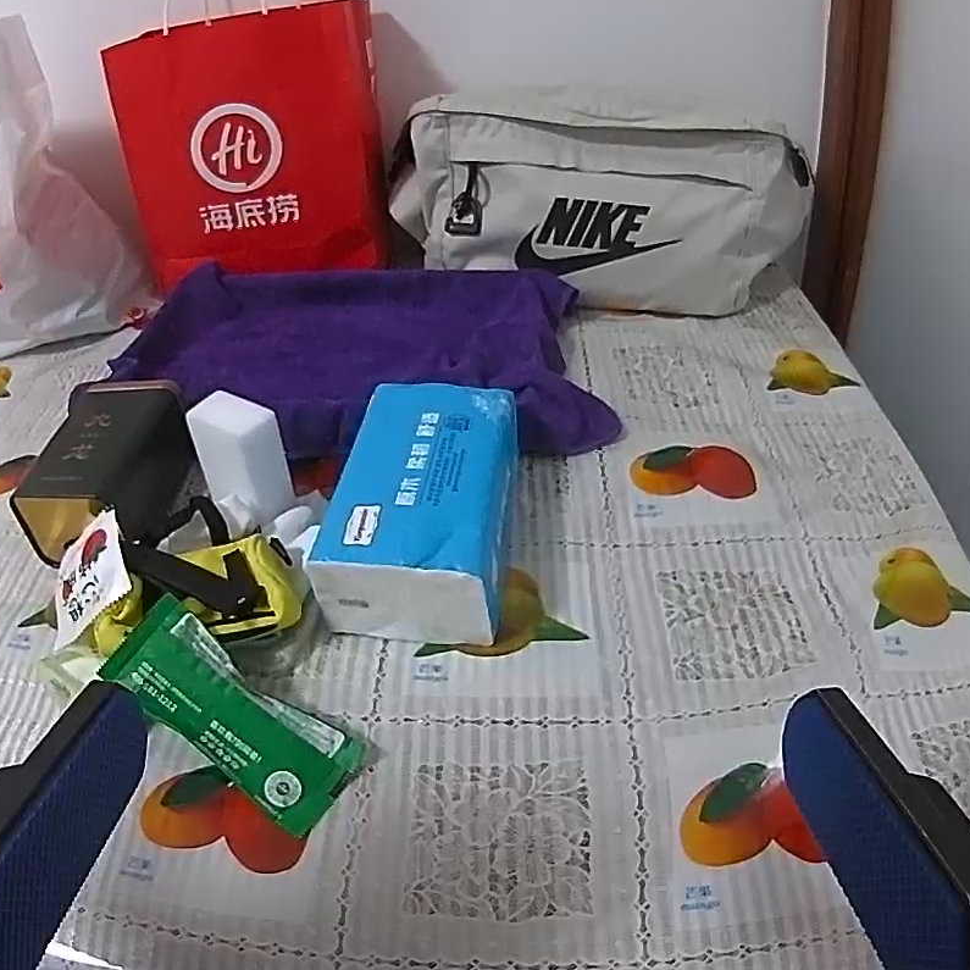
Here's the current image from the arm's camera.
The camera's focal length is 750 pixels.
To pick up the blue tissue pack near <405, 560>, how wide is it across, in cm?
9.0 cm

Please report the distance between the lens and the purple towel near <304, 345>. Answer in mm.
617 mm

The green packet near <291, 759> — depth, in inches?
12.6 in

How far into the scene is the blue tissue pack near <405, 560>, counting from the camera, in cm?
35.3 cm

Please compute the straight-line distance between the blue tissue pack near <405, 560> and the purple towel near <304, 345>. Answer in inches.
12.7 in

